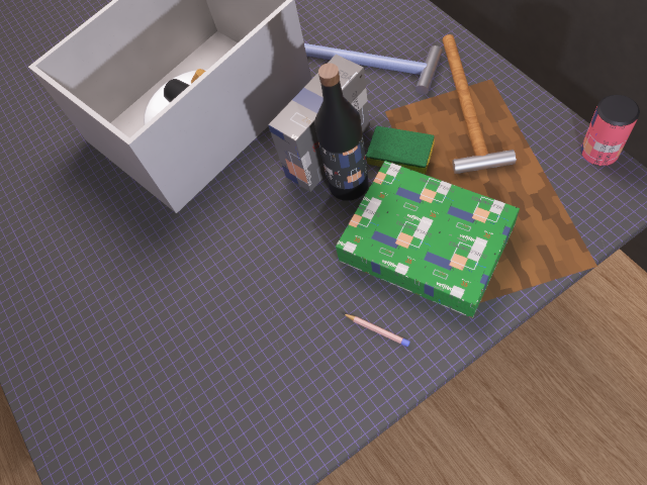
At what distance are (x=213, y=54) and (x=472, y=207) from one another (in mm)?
704

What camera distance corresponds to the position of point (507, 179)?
110.0cm

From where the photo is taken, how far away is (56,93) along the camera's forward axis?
1.10 meters

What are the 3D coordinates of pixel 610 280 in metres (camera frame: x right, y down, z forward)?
(0.844, 0.112, 1.768)

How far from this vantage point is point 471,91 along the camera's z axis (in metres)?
1.21

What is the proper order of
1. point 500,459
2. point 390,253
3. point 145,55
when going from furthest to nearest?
point 500,459 → point 145,55 → point 390,253

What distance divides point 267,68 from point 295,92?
0.12 m

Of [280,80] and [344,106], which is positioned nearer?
[344,106]

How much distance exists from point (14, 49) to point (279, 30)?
76.4cm

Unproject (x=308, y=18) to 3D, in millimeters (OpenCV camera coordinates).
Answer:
(-33, -510, 1367)

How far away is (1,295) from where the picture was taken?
44.57 inches

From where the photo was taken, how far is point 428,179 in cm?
105.5

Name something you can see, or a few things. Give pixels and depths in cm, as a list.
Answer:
- pencil (378, 329): 99.0 cm
- hammer (471, 119): 114.2 cm
- sponge (400, 149): 113.0 cm
- can (610, 129): 99.7 cm

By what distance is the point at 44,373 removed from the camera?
1.04 metres

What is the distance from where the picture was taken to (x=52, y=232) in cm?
118.4

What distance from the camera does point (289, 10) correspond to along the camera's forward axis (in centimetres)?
108.9

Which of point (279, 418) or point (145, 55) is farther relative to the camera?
point (145, 55)

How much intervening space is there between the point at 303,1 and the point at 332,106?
59.0cm
